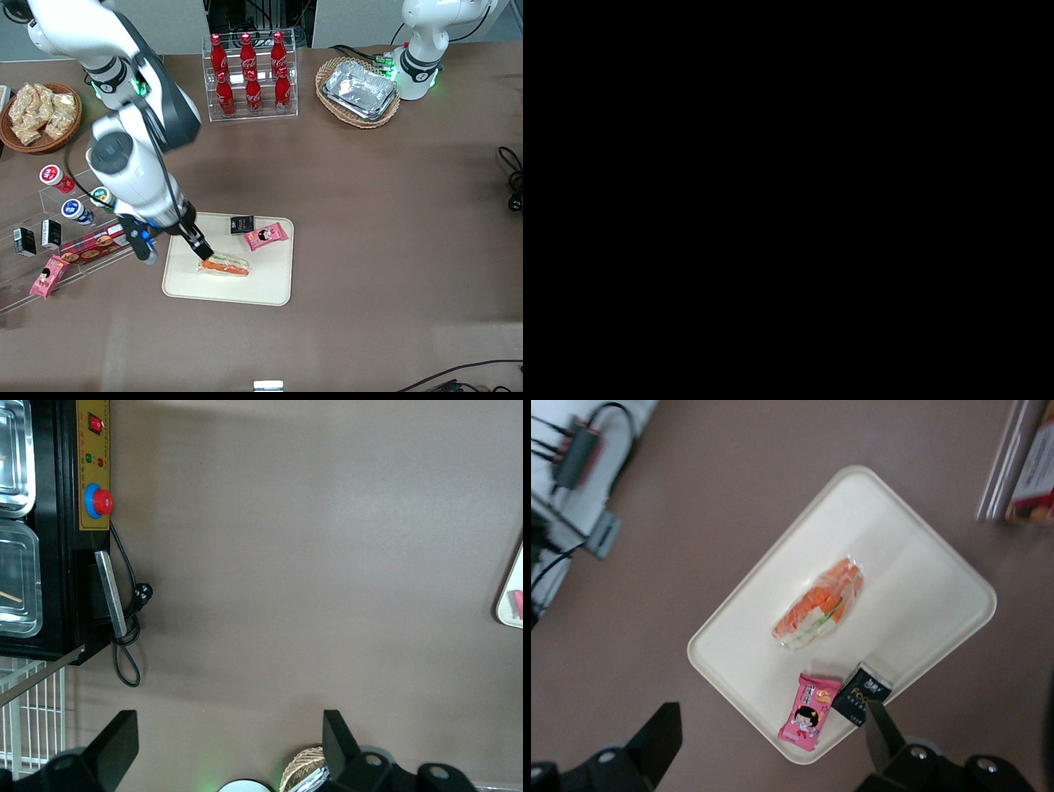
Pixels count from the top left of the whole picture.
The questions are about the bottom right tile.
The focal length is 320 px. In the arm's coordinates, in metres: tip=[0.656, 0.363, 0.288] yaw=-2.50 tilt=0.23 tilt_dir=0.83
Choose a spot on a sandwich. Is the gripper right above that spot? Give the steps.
Sandwich: at (820, 605)
Going straight down, the gripper lands at: (827, 615)
Offset right in the image ≈ -0.009 m
Offset up in the image ≈ 0.010 m
Image right, in the arm's axes = (cos(yaw), sin(yaw)) = (cos(-2.50), sin(-2.50)) = (-0.801, -0.598)
Image up, in the arm's axes = (-sin(yaw), cos(yaw)) = (0.598, -0.801)
Move = offset right × image right + offset up × image up = -0.009 × (-0.801, -0.598) + 0.010 × (0.598, -0.801) = (0.013, -0.003) m
New position = tip + move = (0.656, 0.363) + (0.013, -0.003) = (0.669, 0.360) m
Distance to move = √(0.013² + (-0.003)²) = 0.013 m
Lined up (within 0.02 m)? 0.013 < 0.02, so yes
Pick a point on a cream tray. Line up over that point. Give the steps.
Cream tray: at (915, 597)
Going straight down, the gripper lands at: (827, 615)
Offset right in the image ≈ 0.104 m
Offset up in the image ≈ 0.005 m
Image right, in the arm's axes = (cos(yaw), sin(yaw)) = (cos(-2.50), sin(-2.50)) = (-0.801, -0.598)
Image up, in the arm's axes = (-sin(yaw), cos(yaw)) = (0.598, -0.801)
Move = offset right × image right + offset up × image up = 0.104 × (-0.801, -0.598) + 0.005 × (0.598, -0.801) = (-0.080, -0.066) m
New position = tip + move = (0.656, 0.363) + (-0.080, -0.066) = (0.576, 0.297) m
Distance to move = √((-0.080)² + (-0.066)²) = 0.104 m
Lined up to begin with (within 0.02 m)? 0.104 ≥ 0.02, so no
